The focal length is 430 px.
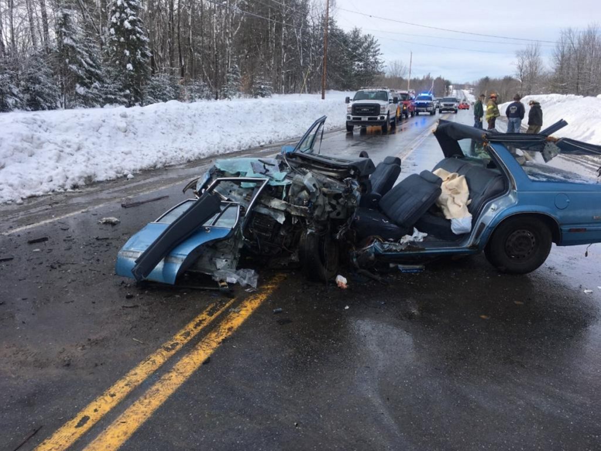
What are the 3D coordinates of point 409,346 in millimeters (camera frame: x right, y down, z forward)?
(871, 970, 3428)

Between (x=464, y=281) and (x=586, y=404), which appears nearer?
(x=586, y=404)

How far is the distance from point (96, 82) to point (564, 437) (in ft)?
81.2

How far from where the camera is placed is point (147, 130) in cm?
1315

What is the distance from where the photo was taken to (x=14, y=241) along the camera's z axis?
5579mm

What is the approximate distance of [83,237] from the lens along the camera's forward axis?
19.0ft

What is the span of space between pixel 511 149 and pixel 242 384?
3914 mm

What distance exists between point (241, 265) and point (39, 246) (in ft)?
8.94

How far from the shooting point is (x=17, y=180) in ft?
26.7

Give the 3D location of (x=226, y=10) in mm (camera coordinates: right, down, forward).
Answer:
(-7071, -20485, 40839)

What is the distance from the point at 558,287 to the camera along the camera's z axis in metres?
4.68

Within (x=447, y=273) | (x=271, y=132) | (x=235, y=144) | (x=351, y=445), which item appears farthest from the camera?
(x=271, y=132)

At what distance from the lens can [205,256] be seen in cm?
430

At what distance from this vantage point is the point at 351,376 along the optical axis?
3.03m

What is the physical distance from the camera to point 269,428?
2496 mm

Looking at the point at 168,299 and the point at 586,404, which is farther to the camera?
the point at 168,299

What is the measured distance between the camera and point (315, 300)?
13.7 feet

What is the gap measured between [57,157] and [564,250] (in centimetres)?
983

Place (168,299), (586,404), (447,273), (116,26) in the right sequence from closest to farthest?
(586,404)
(168,299)
(447,273)
(116,26)

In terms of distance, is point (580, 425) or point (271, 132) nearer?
point (580, 425)

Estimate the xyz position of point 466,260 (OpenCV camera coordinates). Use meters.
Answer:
(2.07, 0.43, 5.35)

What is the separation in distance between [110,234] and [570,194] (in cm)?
576

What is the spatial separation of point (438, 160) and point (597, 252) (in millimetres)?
7021
